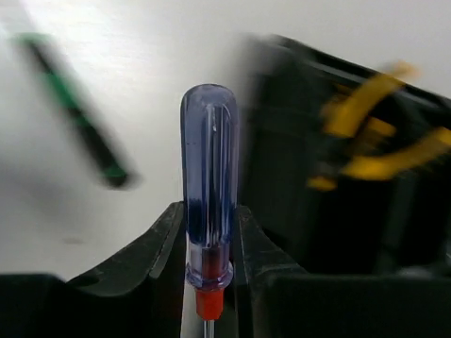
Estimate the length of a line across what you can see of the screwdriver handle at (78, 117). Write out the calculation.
Physical span ~ 10.6 cm
Endpoints: (26, 34), (122, 186)
Span in pixels = sqrt((122 - 26)**2 + (186 - 34)**2) = 180 px
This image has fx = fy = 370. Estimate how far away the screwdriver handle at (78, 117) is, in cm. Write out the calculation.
Distance from the camera = focal length * physical span / span in pixels = 370 * 10.6 / 180 = 21.8 cm
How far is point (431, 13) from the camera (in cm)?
42.3
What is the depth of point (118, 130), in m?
0.241
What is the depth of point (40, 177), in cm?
21.9
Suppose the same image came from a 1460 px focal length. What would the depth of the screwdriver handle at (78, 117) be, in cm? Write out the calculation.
Distance from the camera = focal length * physical span / span in pixels = 1460 * 10.6 / 180 = 86.0 cm
